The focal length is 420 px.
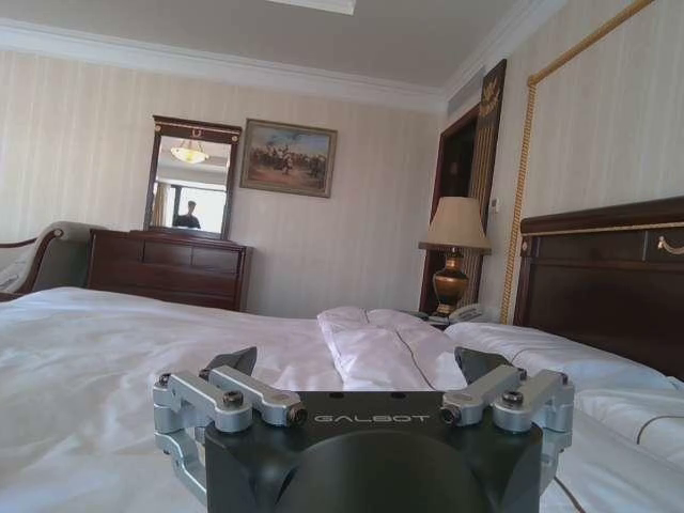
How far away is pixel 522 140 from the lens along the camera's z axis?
2317 mm

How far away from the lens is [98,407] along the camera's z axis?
0.68 metres

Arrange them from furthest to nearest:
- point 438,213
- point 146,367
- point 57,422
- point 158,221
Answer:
point 158,221 → point 438,213 → point 146,367 → point 57,422

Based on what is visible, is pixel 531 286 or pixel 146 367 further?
pixel 531 286

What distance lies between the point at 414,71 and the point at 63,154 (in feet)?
9.98

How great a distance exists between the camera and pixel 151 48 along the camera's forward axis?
3.54 metres

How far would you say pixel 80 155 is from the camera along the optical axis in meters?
3.54

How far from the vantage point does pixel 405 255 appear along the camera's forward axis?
12.516ft

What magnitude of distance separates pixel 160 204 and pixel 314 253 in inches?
54.46

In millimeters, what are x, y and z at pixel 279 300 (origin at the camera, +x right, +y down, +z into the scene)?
(-508, 367, 3726)

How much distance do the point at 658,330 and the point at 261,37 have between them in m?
3.16

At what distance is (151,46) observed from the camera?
353.6 cm

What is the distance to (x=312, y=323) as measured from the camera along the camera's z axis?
169.2 cm

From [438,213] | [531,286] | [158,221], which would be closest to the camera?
[531,286]

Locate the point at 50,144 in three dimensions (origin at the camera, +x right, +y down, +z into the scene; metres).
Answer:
(-2.421, -0.973, 3.515)

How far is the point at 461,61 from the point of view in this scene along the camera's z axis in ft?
10.59

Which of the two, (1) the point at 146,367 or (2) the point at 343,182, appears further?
(2) the point at 343,182

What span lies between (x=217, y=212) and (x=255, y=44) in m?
1.40

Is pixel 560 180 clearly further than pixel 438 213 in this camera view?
No

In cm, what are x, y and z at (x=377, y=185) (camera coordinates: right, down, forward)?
(37.0, -66.8, 377.9)

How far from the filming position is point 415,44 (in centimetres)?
305.0

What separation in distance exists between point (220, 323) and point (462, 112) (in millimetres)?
2769

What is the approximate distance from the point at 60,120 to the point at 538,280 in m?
3.86
